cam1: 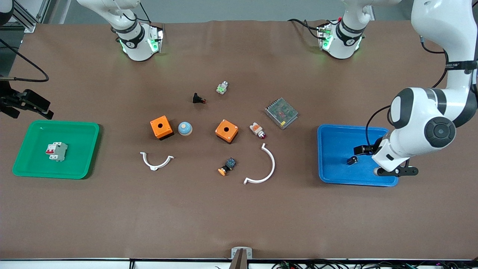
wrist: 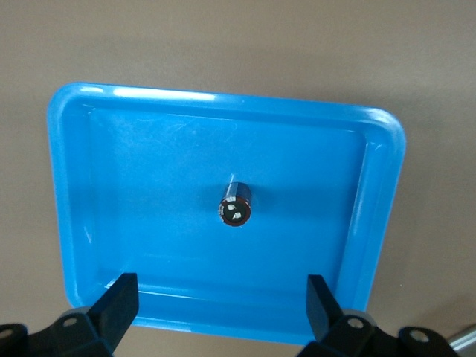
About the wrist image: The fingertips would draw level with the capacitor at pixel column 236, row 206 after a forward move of 10.2 cm.
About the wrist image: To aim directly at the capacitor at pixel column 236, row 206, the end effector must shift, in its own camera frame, up.
